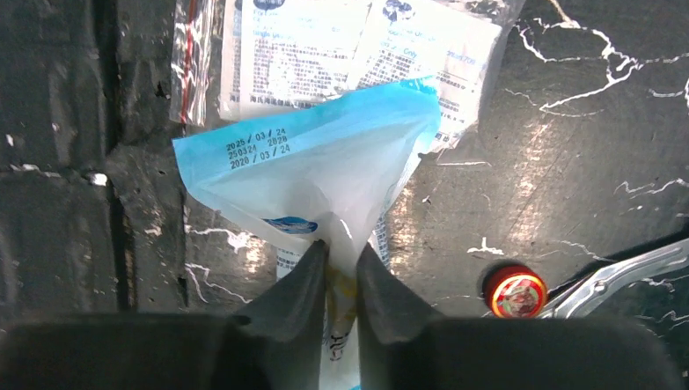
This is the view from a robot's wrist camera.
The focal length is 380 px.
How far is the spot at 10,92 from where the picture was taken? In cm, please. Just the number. 15.1
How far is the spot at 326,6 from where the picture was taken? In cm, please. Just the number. 13.5
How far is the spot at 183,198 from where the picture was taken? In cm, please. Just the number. 16.3
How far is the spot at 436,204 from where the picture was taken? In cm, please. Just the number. 16.2
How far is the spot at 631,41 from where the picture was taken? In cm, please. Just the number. 14.7
